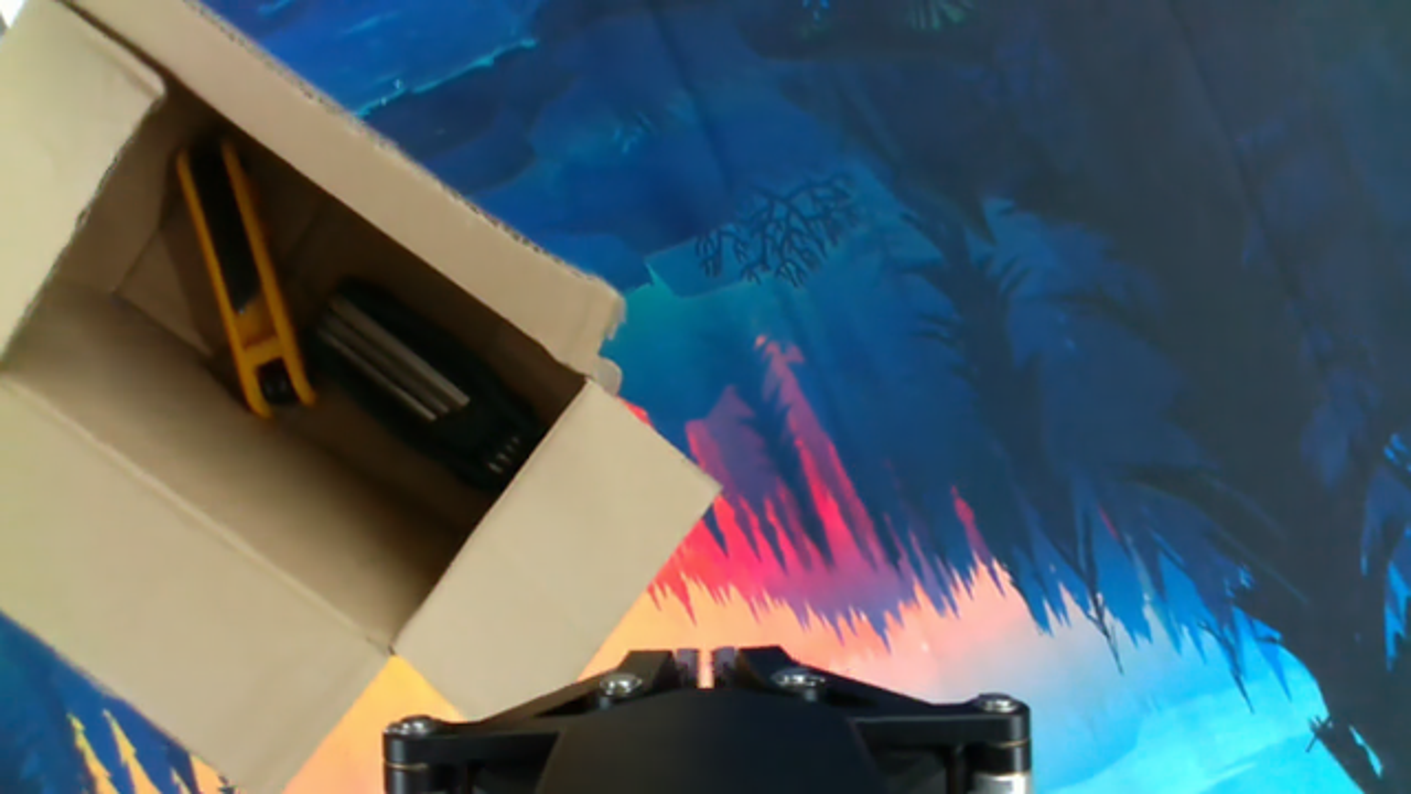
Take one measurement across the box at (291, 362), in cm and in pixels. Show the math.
Real size ≈ 17.2 cm
Opposite edges: (77, 664), (424, 175)
Size in the image = sqrt((424 - 77)^2 + (664 - 175)^2) = 600 px
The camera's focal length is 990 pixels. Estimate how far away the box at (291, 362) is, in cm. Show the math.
Depth = focal length * real size / size in the image = 990 * 17.2 / 600 = 28.4 cm
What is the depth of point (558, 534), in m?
0.306
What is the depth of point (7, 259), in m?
0.301
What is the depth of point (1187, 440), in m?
0.464
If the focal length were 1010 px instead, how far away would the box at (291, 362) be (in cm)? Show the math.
Depth = focal length * real size / size in the image = 1010 * 17.2 / 600 = 29.0 cm
